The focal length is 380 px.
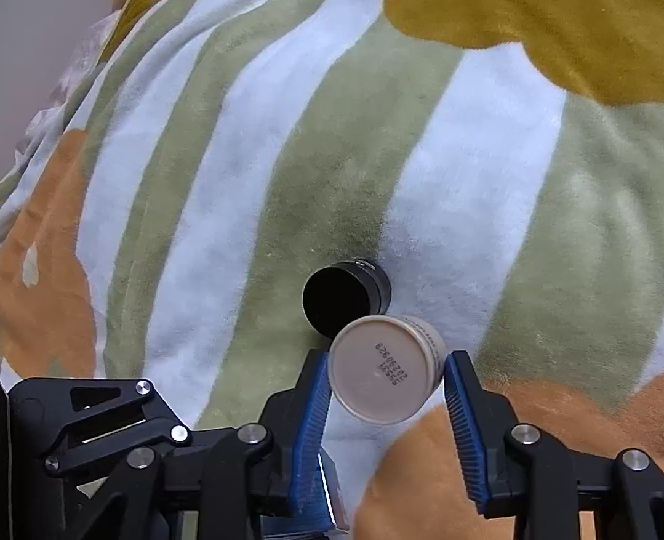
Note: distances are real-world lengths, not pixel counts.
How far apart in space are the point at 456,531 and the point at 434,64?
0.25m

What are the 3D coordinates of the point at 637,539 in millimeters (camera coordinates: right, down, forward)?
(50, 48, 36)

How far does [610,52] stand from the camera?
0.485ft

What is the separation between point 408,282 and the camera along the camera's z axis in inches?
7.12

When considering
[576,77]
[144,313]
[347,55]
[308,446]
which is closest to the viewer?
[308,446]

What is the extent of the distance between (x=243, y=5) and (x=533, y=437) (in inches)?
14.20

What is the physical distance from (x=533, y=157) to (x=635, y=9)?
0.15m

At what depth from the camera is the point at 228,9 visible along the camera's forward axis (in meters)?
0.27

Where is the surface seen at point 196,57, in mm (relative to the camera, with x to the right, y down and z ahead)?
(-115, -168, 256)

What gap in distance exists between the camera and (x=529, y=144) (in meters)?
0.16

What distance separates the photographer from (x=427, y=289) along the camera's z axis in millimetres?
176

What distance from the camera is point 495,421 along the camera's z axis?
0.08m

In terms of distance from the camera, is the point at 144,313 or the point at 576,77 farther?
the point at 144,313

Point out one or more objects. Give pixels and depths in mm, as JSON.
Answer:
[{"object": "jar", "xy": [345, 303], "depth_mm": 172}, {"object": "blanket", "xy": [508, 155], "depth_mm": 162}, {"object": "beige tube", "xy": [385, 377], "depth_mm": 110}]

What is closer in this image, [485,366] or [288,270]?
[485,366]

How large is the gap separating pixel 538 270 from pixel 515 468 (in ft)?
0.34

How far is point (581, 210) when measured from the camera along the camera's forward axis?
0.14 meters

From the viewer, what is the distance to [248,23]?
25.6 centimetres
